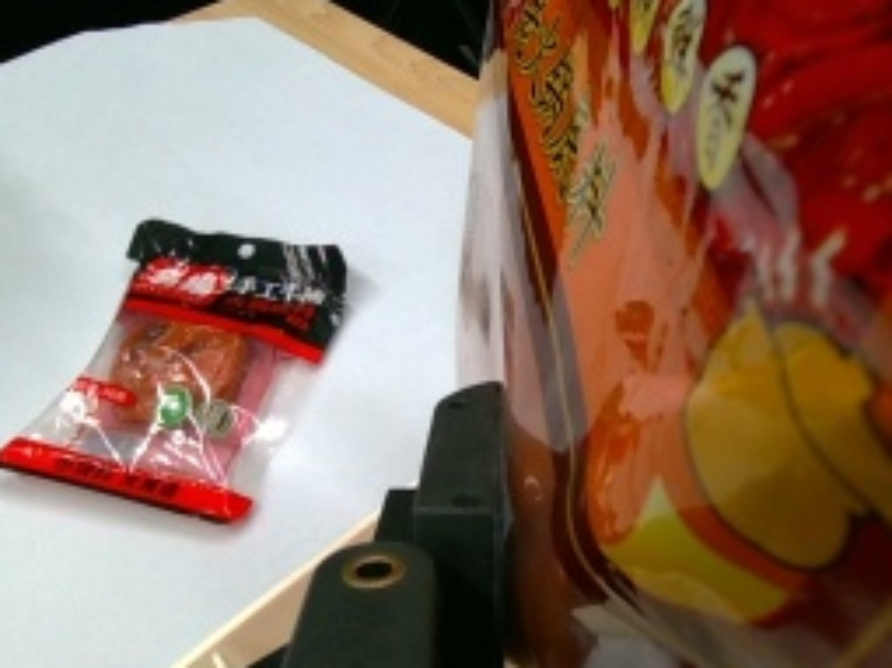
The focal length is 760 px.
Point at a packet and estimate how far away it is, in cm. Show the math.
Location: (159, 435)
Edge pixels: (109, 329), (289, 416)
Span in pixels = sqrt((289 - 109)^2 + (416 - 329)^2) = 200 px
Physical span ≈ 9.2 cm
Depth = focal length * physical span / span in pixels = 760 * 9.2 / 200 = 35.0 cm
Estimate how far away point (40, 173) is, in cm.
45.6
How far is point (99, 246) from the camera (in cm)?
41.5
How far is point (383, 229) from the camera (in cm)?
42.8
